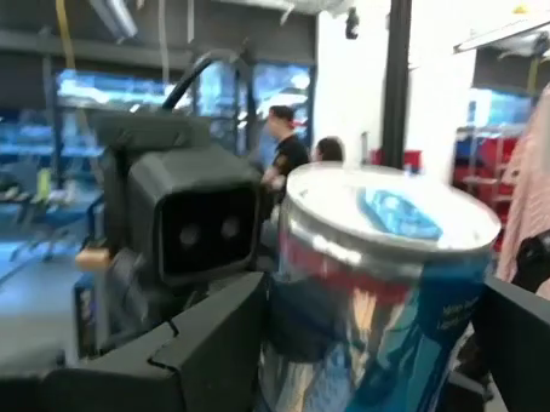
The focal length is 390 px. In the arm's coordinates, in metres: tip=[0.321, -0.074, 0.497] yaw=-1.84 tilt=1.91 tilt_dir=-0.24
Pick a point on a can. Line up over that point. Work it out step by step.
Can: at (382, 240)
Going straight down, the gripper lands at: (367, 289)
Gap right in the image ≈ -0.001 m
Gap up in the image ≈ -0.028 m (as if seen from straight overhead; perspective puts the point's pixel above the landing spot)
Image right, in the arm's axes = (cos(yaw), sin(yaw)) = (cos(-1.84), sin(-1.84)) = (-0.266, -0.964)
Image up, in the arm's axes = (-sin(yaw), cos(yaw)) = (0.964, -0.266)
Move = gap right × image right + gap up × image up = -0.001 × (-0.266, -0.964) + (-0.028) × (0.964, -0.266) = (-0.027, 0.008) m
New position = tip + move = (0.321, -0.074) + (-0.027, 0.008) = (0.294, -0.066) m
Distance to move = √((-0.027)² + 0.008²) = 0.028 m
Lined up to begin with (within 0.02 m)? 0.028 ≥ 0.02, so no
